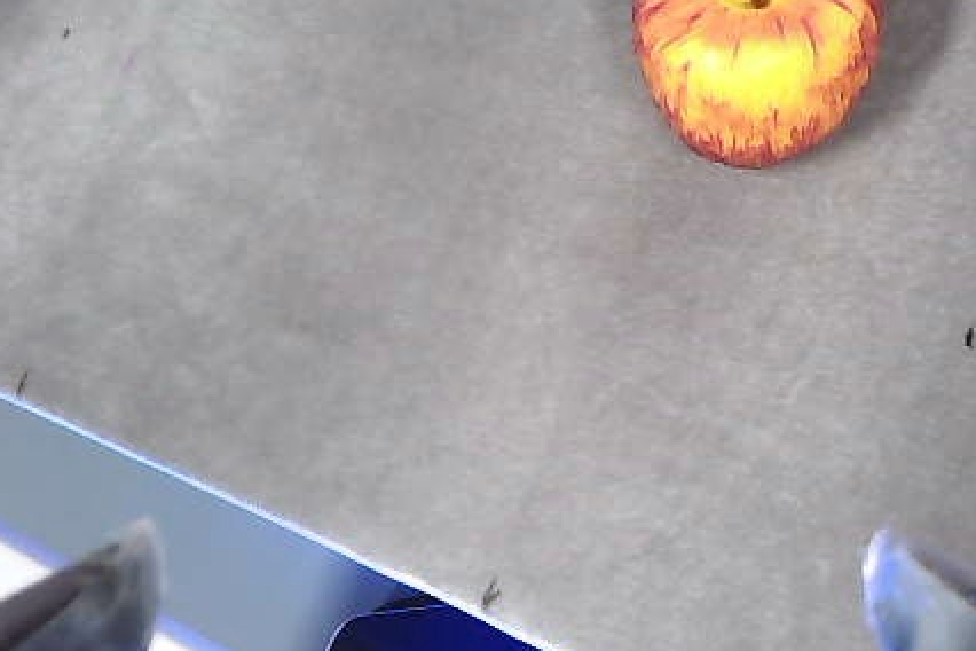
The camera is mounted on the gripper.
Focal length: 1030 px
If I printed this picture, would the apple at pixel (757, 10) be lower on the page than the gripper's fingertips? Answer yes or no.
No
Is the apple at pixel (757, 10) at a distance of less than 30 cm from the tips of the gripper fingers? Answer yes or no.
Yes
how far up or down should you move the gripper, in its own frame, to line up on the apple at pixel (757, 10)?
Up by 6.0 cm
